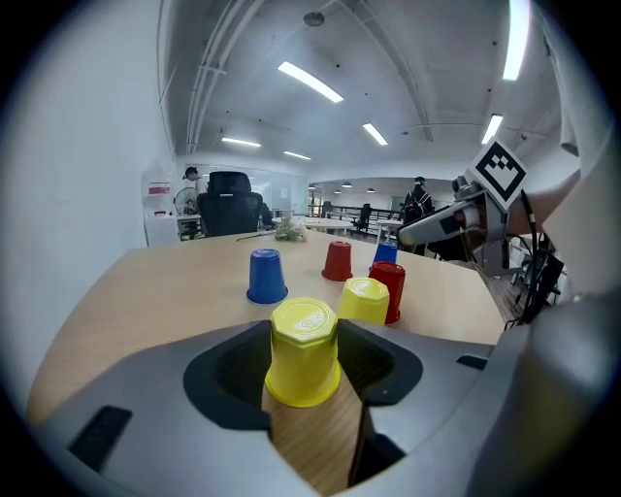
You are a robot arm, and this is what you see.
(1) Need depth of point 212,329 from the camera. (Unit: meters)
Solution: 0.158
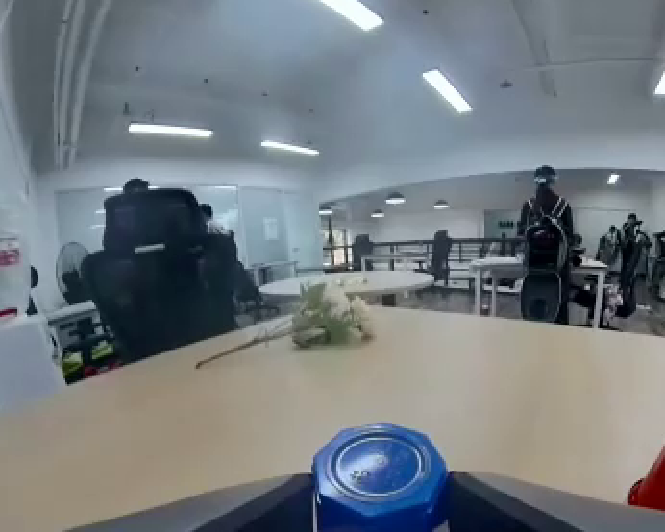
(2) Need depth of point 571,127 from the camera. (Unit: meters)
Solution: 3.713
